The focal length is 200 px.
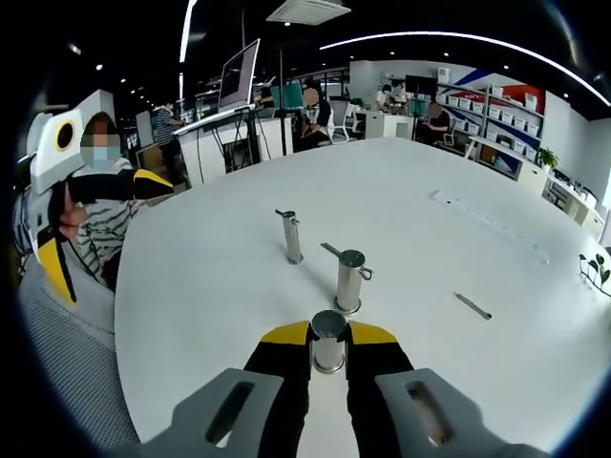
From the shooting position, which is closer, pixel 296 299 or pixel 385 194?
pixel 296 299

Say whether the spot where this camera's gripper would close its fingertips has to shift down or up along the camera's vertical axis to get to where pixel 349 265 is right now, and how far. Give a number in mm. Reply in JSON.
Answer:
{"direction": "up", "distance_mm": 40}

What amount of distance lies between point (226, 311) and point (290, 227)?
10.8 cm

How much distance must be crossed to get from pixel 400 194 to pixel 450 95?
17.774 feet

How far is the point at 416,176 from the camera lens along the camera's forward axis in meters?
0.450

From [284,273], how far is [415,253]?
6.45 inches

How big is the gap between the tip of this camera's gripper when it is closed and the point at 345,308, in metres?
0.050

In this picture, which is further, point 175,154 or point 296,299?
point 175,154

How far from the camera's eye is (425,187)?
1.314 ft

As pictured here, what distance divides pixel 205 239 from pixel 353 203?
0.248 meters

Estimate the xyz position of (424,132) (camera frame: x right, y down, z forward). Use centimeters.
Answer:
(206.1, -198.8, 317.8)

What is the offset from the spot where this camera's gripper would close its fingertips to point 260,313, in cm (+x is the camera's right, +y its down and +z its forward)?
(-6.0, 1.4, 5.1)

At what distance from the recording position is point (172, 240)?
0.269 meters

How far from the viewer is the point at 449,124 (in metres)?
2.851

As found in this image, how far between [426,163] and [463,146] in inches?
183.13

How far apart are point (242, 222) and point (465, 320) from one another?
326mm

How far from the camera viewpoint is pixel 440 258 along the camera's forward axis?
0.226 m

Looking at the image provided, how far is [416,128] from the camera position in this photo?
3239 mm

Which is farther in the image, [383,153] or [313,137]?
[313,137]

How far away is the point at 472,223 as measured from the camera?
0.286 m

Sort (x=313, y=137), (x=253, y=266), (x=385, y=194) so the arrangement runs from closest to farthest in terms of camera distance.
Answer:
(x=253, y=266) → (x=385, y=194) → (x=313, y=137)

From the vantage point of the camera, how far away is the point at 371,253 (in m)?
0.240

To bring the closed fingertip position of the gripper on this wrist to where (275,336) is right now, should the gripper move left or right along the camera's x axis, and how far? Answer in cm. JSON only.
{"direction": "left", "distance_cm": 2.6}

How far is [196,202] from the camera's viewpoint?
372mm

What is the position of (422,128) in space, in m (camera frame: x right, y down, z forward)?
(2.025, -2.064, 3.165)

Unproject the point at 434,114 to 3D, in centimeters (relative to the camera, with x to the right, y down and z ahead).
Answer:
(225.3, -231.0, 292.6)

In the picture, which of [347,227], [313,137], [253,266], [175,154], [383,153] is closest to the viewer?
[253,266]
